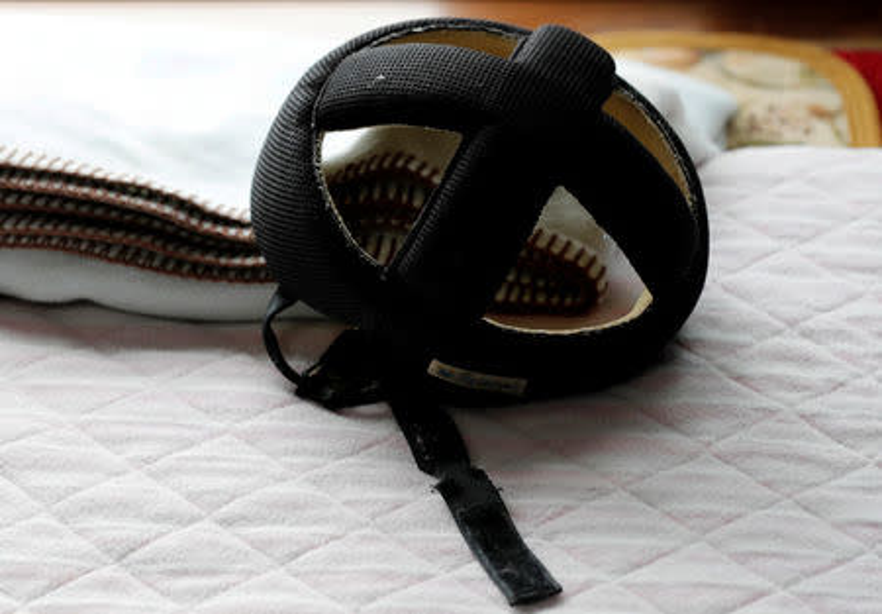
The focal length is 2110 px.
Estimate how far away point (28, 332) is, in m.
1.031
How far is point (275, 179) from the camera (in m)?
0.975
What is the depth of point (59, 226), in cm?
104.1
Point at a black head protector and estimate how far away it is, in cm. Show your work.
Position in the image: (477, 236)
Opposite edges: (457, 20), (512, 601)
Size in pixels = √((512 - 457)² + (601 - 20)²) = 584 px
Actual size ≈ 26.6 cm
Depth = focal length × actual size / size in pixels = 2110 × 26.6 / 584 = 96.1 cm
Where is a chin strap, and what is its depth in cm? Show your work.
Position in the image: (424, 440)
Opposite edges: (279, 295), (553, 593)
Size in pixels = √((553 - 279)² + (593 - 295)²) = 405 px
Actual size ≈ 18.5 cm
Depth = focal length × actual size / size in pixels = 2110 × 18.5 / 405 = 96.4 cm
